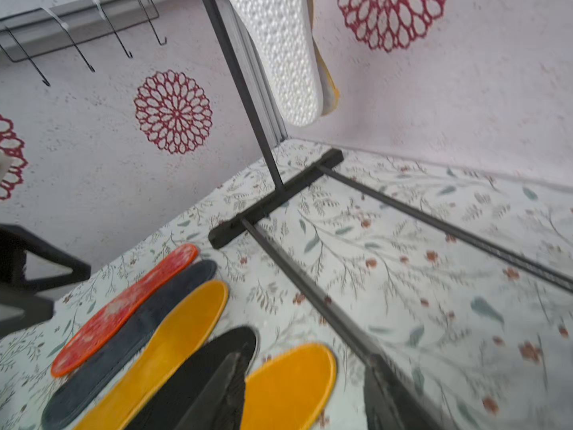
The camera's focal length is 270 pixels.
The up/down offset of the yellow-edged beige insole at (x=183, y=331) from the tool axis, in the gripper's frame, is 8 in down.
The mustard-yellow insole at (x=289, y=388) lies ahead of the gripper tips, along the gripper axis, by 4 in.
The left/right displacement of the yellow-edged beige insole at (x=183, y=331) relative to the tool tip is 6 in left.
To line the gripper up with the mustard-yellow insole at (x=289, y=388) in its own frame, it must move 7 in down.
